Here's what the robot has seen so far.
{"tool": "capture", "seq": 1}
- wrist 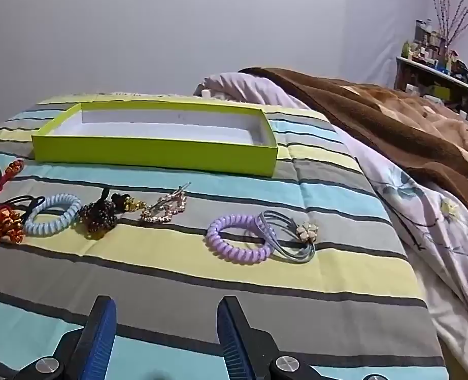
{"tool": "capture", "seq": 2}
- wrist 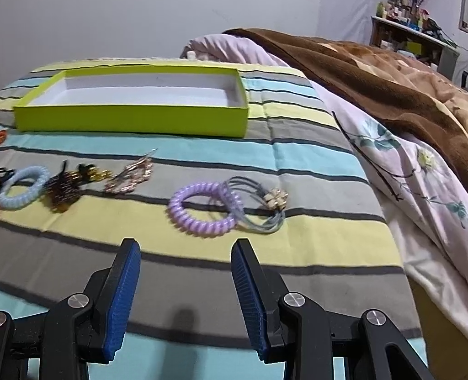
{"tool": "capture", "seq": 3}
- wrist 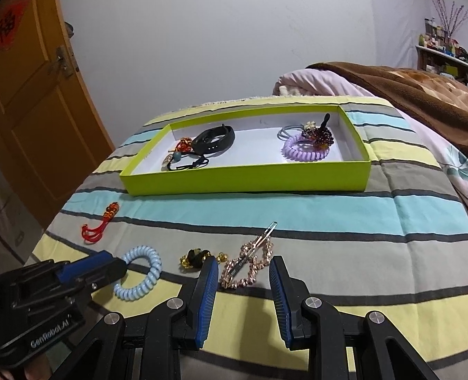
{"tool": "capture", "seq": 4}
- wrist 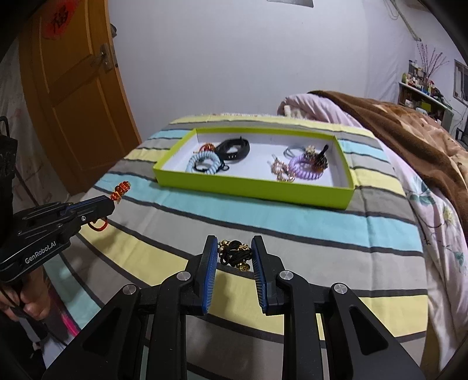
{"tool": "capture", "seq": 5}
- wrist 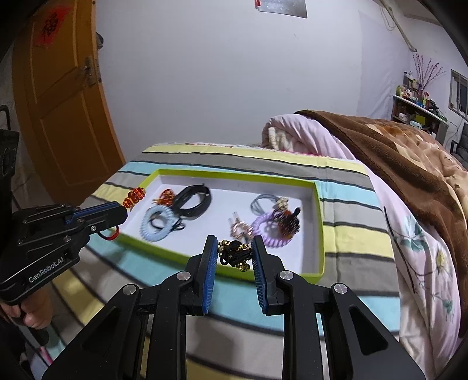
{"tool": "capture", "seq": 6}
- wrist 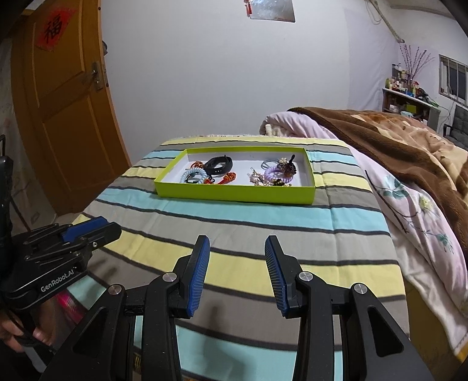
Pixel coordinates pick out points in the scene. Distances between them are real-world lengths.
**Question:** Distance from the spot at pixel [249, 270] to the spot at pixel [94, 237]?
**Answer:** Roughly 0.167 m.

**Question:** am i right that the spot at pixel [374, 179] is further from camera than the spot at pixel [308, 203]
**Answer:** Yes.

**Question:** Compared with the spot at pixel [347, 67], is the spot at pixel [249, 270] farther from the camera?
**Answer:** No.

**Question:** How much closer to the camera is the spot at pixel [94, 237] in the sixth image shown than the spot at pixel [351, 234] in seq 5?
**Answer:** 0.067 m.

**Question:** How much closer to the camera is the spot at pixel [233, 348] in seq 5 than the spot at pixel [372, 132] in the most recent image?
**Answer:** 0.414 m.

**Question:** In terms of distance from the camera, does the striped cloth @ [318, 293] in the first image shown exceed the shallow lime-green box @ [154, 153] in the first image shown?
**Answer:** No.

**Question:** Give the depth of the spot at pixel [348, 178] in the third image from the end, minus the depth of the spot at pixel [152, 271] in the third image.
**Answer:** 0.044 m.

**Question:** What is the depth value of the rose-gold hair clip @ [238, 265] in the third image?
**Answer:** Roughly 0.148 m.

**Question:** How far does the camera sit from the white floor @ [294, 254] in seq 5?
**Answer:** Roughly 0.195 m.

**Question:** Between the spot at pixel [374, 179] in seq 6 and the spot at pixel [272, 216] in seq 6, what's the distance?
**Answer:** Roughly 0.334 m.

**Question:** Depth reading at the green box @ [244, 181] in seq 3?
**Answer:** Roughly 0.199 m.

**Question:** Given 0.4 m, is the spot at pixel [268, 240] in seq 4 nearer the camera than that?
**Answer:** Yes.

